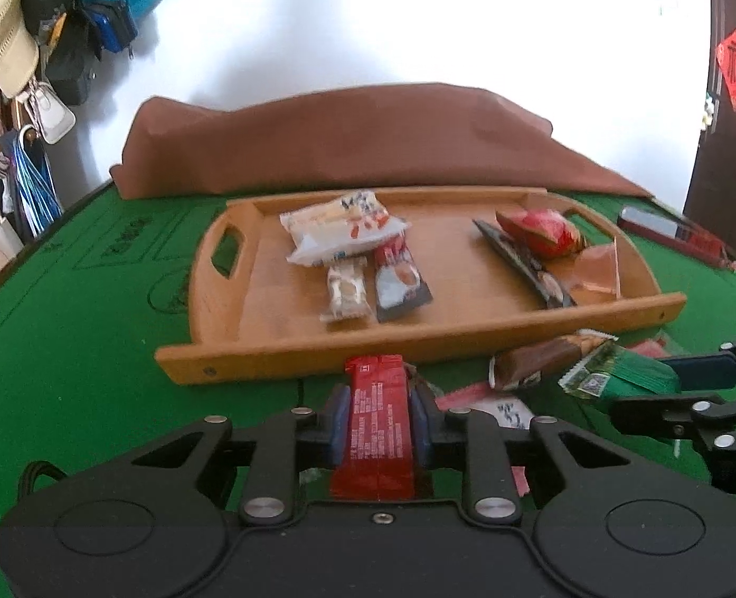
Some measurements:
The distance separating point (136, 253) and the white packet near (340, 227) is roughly 245 mm.
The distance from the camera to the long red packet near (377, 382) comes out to 142 mm.
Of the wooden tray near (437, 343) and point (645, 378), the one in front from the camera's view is point (645, 378).
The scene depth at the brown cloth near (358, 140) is 520 mm.
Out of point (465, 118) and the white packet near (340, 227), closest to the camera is the white packet near (340, 227).
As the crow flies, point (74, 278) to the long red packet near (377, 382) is 369 mm.
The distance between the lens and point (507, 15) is 787 mm.
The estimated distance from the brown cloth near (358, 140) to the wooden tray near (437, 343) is 394 mm.
